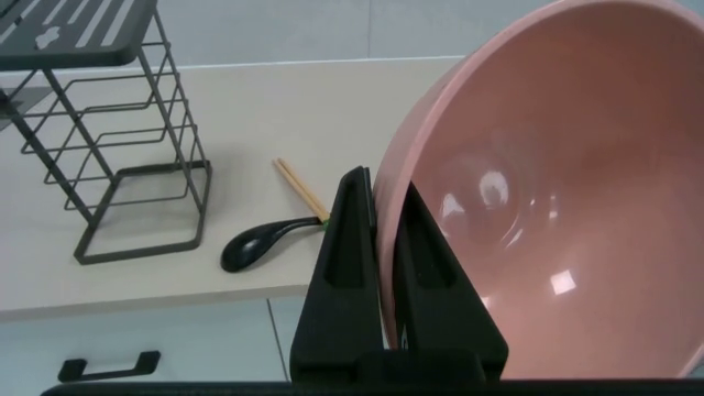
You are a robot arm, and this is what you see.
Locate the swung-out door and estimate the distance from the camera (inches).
I can't see the swung-out door here.

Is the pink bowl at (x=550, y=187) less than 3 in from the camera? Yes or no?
no

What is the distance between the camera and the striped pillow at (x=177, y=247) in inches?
The camera can't see the striped pillow from here.

